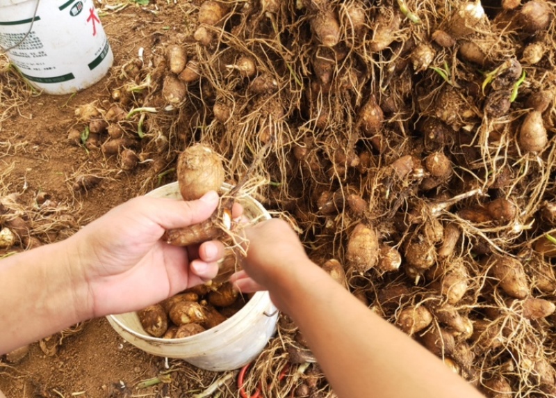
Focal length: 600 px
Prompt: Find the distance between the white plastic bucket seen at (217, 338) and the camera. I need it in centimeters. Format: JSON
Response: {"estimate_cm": 71.5}

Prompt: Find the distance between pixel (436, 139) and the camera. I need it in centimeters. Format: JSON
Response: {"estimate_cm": 82.1}

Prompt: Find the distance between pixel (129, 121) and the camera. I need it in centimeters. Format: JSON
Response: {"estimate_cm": 105.5}

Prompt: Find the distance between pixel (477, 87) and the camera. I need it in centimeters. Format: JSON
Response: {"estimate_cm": 79.3}

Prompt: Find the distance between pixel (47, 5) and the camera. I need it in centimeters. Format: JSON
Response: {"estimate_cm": 101.2}

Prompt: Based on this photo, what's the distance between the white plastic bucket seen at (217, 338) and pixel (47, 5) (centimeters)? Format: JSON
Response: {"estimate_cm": 65.7}

